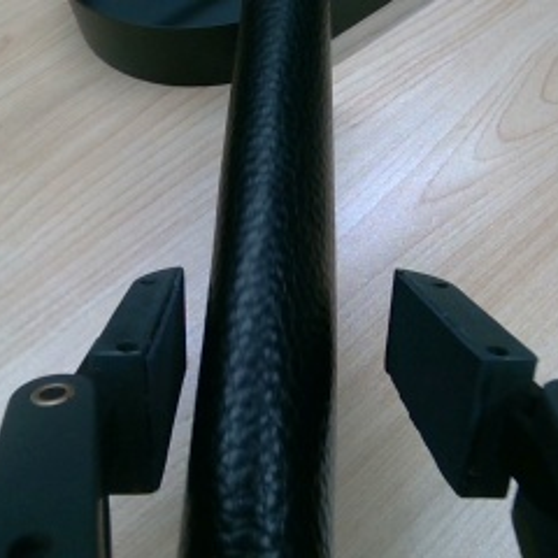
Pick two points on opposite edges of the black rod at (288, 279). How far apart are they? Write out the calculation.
Actual span ≈ 2.3 cm
Edge pixels: (213, 277), (333, 281)
Span in the image = √((333 - 213)² + (281 - 277)²) = 120 px
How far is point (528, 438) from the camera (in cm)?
6.7
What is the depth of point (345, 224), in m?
0.193
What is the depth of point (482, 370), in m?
0.071
